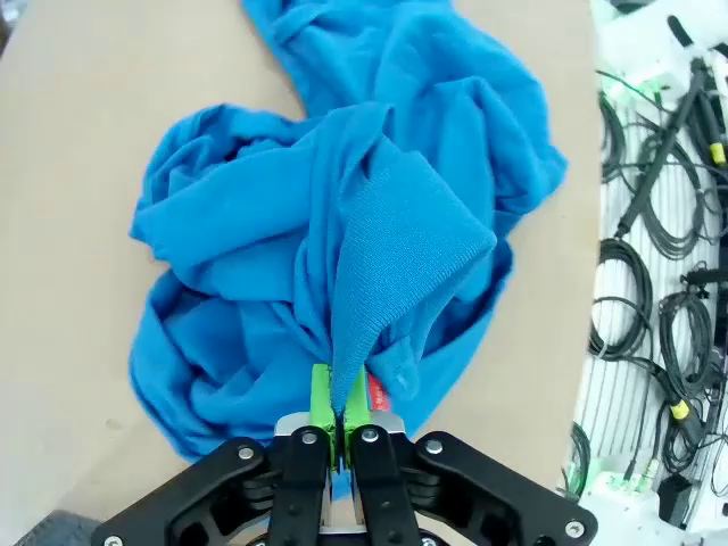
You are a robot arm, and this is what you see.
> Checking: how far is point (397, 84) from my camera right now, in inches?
9.4 in
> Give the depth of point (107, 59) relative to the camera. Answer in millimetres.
254 mm
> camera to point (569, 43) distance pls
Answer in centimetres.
36.3 cm
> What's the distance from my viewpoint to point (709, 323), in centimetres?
59.0 cm
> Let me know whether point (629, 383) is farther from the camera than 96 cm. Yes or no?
no
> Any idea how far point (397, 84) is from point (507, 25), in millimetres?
207 mm
